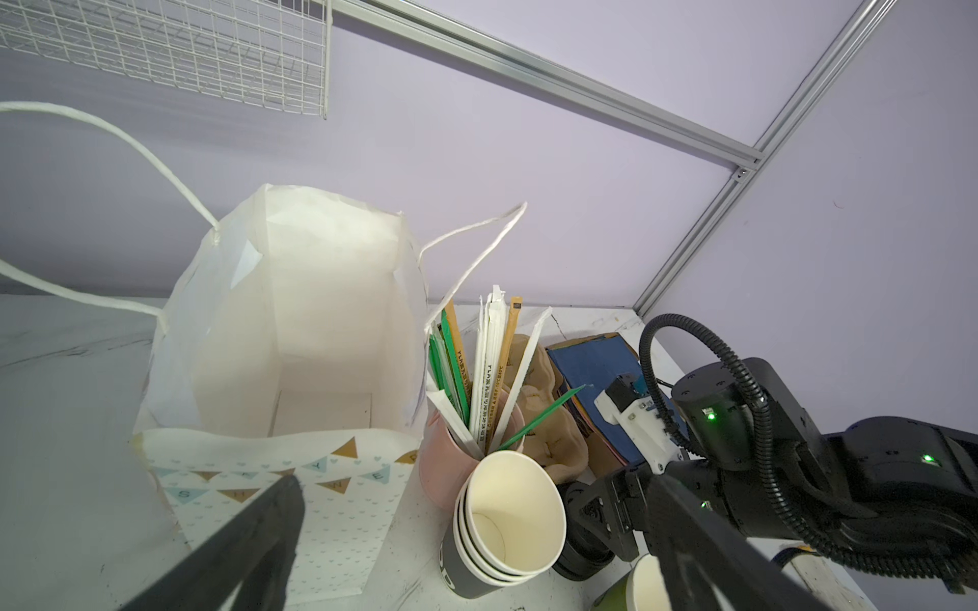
**How far are you from the gift bag at pixel (283, 370)? Measure from the fingertips.**
Estimated at 39.8 centimetres.

